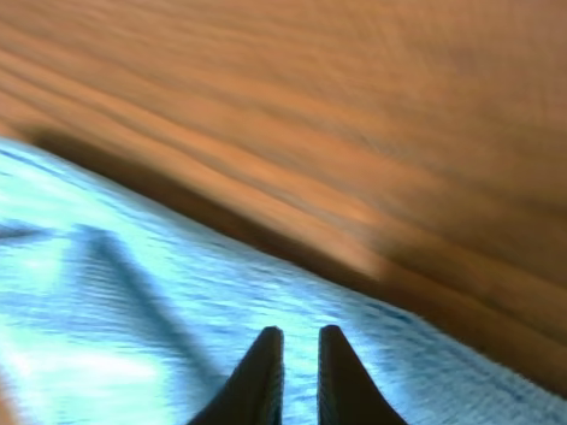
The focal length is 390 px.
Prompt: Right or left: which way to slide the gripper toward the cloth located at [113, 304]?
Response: left

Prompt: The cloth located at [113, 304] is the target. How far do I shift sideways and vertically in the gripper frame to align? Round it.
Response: 3 in left, 1 in down

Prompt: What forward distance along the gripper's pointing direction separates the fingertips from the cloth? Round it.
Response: roughly 2 in

